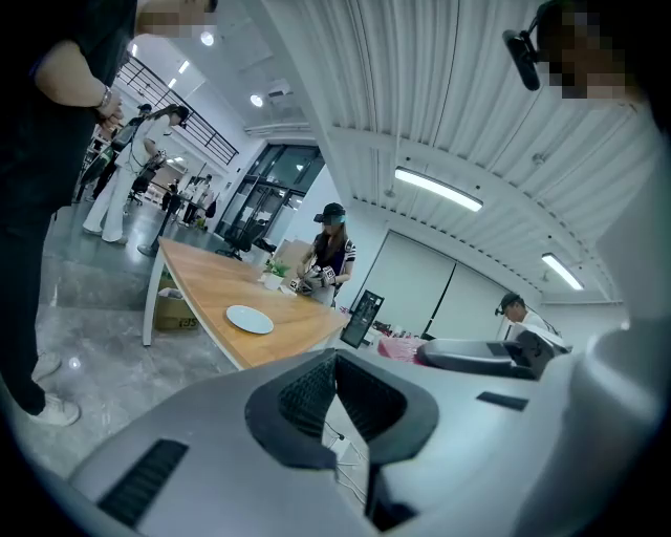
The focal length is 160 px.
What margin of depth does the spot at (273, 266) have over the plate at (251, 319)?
44 centimeters

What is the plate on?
A wooden table

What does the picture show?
People in a bright workspace around a wooden table with a plate and a green plant, seen past grey machine parts in the foreground.

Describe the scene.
A wide-angle view shows a bright indoor workspace with a wooden table holding a pale plate and a potted plant. A person in a dark cap stands behind the table, and several other people stand around the room. Grey and black robot or gripper parts fill the foreground, under a white ribbed ceiling with strip lights.

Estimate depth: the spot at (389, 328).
335 centimeters

